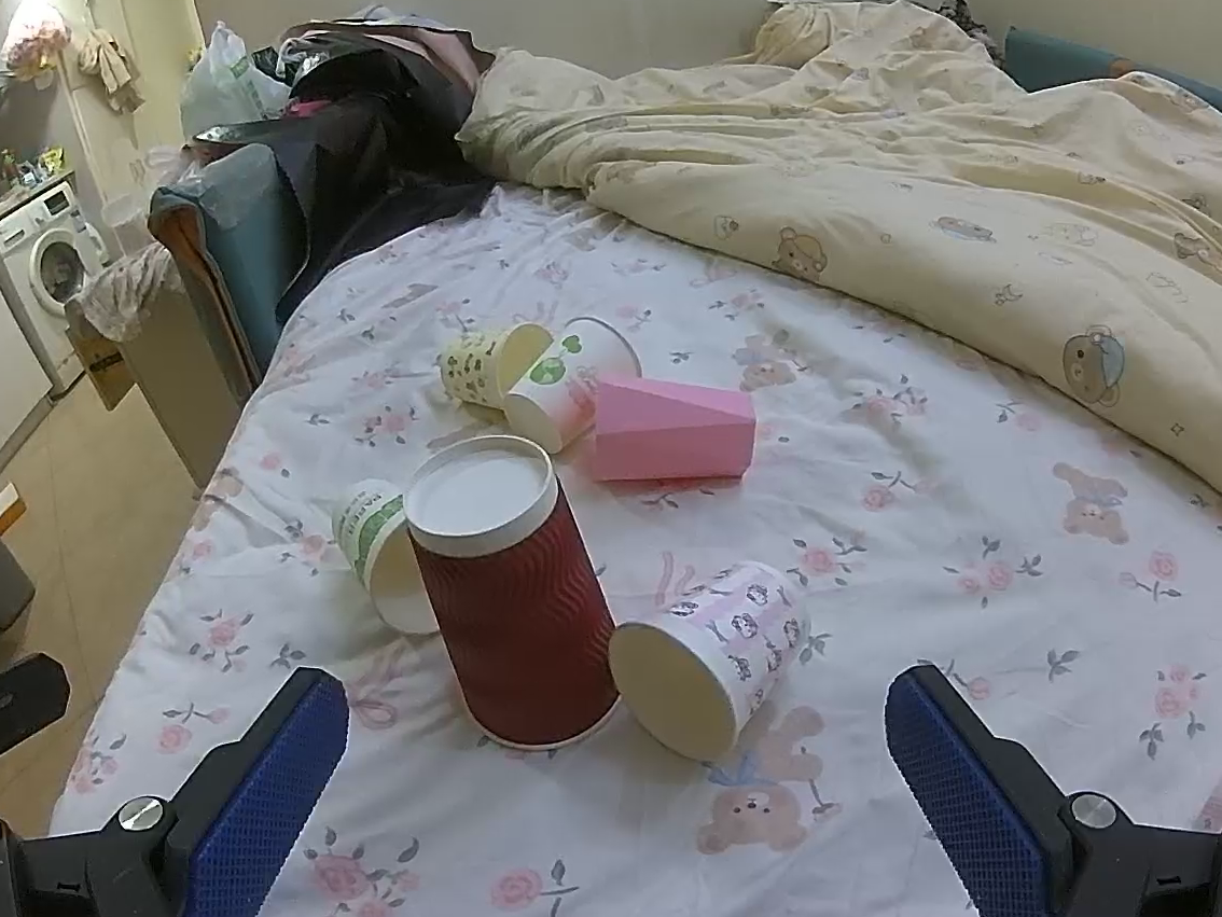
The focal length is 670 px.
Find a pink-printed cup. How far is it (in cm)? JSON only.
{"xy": [698, 665], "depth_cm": 24.1}
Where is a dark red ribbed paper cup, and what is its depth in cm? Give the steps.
Location: (525, 622)
Edges: (437, 619), (591, 565)
Apparent size = √((591 - 437)² + (619 - 565)²) = 163 px
True size ≈ 6.5 cm
Depth = focal length × true size / apparent size = 670 × 6.5 / 163 = 26.7 cm
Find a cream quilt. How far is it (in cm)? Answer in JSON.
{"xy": [1106, 237], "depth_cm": 45.9}
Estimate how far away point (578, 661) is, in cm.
27.1
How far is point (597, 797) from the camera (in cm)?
26.4
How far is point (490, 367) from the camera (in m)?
0.46
